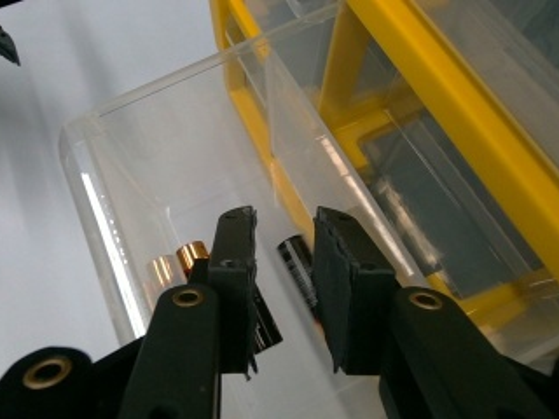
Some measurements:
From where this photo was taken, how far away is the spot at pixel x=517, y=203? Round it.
approx. 10cm
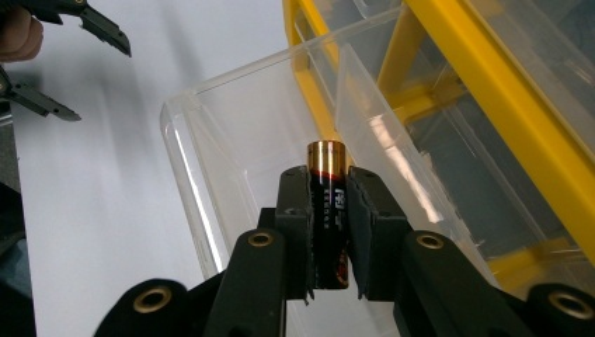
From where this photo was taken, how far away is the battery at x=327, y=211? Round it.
approx. 10cm
